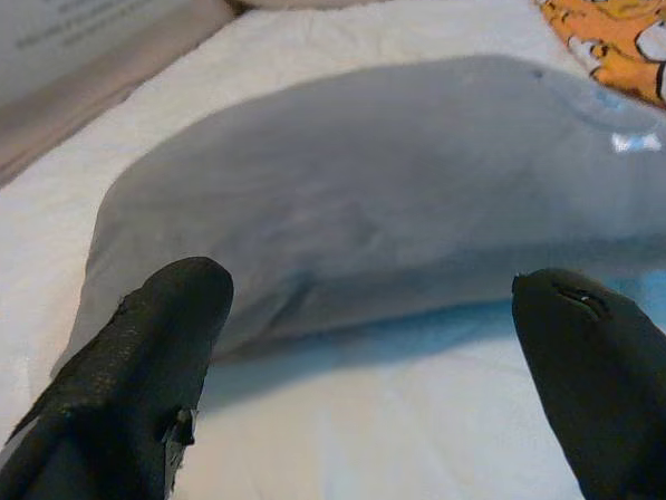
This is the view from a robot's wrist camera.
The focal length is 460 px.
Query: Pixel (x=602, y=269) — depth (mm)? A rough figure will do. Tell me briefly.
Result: The camera is separated from pixel (x=602, y=269) by 276 millimeters.
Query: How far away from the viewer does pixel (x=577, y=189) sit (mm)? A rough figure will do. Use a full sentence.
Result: Relative to the camera, pixel (x=577, y=189) sits at a depth of 250 millimeters.
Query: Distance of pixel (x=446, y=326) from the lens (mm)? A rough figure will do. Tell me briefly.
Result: The camera sees pixel (x=446, y=326) at a depth of 339 millimeters.
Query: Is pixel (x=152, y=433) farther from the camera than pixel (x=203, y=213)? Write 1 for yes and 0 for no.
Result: 0
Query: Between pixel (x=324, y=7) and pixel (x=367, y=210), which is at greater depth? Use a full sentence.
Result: Of pixel (x=324, y=7) and pixel (x=367, y=210), the camera is farther from pixel (x=324, y=7).
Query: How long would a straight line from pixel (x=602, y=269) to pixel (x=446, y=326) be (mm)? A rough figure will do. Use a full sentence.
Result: Pixel (x=446, y=326) lies at a distance from pixel (x=602, y=269) of about 112 millimeters.
